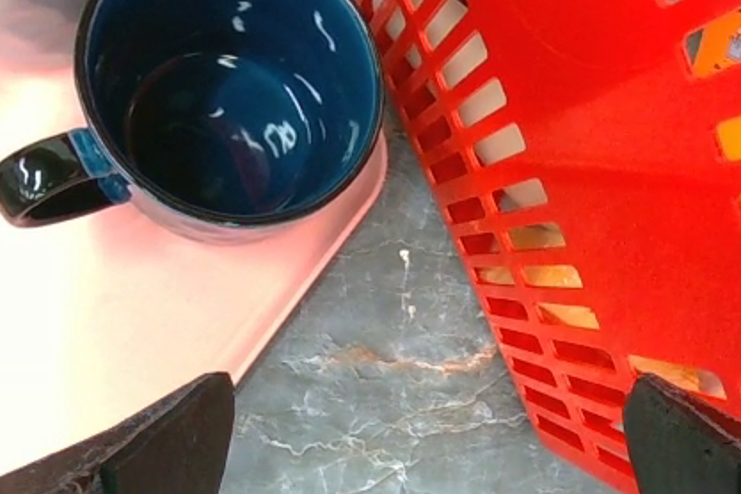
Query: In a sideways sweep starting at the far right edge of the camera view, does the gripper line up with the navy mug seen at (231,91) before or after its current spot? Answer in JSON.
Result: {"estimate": "after"}
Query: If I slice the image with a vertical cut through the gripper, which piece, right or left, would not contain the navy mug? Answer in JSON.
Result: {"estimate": "right"}
